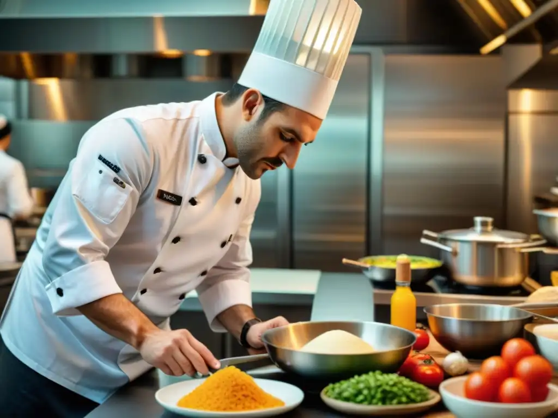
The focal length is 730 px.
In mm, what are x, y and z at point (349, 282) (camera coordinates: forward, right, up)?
(3199, 308, -323)

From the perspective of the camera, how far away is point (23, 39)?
4.20 meters

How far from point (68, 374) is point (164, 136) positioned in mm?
648

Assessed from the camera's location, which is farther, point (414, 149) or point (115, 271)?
point (414, 149)

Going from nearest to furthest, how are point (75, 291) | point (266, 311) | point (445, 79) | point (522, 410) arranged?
1. point (522, 410)
2. point (75, 291)
3. point (266, 311)
4. point (445, 79)

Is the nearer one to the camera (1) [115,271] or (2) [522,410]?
(2) [522,410]

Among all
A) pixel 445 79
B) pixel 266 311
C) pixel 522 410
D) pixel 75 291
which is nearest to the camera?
pixel 522 410

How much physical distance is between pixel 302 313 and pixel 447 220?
5.67ft

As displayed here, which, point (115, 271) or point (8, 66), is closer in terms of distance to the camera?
point (115, 271)

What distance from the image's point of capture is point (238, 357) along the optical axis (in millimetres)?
1511

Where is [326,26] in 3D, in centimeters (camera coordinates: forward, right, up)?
(174, 11, 44)

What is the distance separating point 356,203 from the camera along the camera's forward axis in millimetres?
4461

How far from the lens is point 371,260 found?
9.69 ft

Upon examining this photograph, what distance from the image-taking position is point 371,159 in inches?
174

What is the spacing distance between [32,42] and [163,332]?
126 inches

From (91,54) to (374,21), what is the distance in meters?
1.75

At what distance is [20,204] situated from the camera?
4328mm

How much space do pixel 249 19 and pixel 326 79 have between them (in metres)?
2.16

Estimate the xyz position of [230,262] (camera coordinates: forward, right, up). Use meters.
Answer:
(2.04, -0.14, -0.15)

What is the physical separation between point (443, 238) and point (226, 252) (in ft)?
3.43

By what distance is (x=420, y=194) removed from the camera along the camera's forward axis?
174 inches

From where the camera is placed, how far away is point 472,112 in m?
4.36

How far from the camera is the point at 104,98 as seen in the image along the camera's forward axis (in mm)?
4855
